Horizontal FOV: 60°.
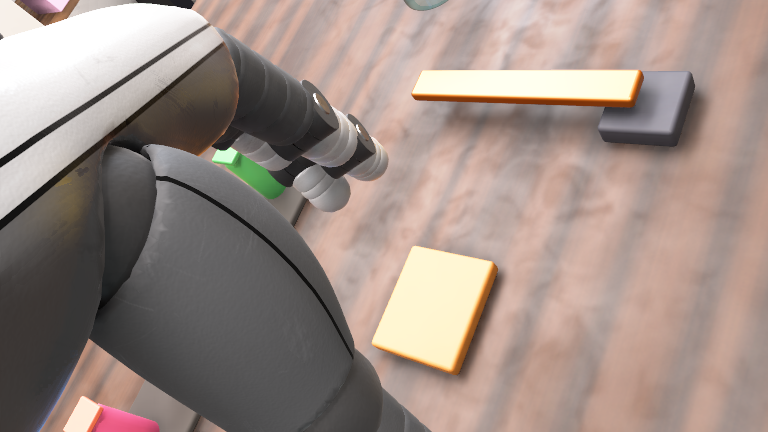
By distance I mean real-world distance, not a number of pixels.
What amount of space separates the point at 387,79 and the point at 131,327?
550 mm

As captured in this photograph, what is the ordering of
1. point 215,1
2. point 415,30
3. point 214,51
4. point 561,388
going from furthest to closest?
point 215,1
point 415,30
point 561,388
point 214,51

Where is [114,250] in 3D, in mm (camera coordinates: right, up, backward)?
(-33, -4, -80)

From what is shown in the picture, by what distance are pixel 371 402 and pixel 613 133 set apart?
381mm

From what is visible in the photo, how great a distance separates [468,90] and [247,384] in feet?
1.43

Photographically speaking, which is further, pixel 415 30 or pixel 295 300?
pixel 415 30

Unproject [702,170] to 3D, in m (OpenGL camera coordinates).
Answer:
(0.199, 0.028, -0.413)

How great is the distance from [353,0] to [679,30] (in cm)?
35.1

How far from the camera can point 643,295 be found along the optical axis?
39.4 centimetres

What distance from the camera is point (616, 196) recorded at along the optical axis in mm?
435

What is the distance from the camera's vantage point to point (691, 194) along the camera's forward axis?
40.9 centimetres

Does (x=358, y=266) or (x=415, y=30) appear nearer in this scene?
(x=358, y=266)

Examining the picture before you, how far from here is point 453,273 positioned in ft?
1.50

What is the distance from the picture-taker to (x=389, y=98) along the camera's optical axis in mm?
599

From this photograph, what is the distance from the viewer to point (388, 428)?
0.360 feet

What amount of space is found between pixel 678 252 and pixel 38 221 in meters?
0.39

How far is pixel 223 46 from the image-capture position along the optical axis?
0.13 m

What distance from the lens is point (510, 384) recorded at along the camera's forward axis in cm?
41.0

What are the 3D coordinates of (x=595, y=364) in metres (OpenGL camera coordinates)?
(0.125, -0.088, -0.389)

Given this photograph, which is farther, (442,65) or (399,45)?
(399,45)

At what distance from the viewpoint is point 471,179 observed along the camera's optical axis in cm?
50.5

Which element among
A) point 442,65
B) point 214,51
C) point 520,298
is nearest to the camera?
point 214,51

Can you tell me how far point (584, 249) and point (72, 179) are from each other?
393 millimetres
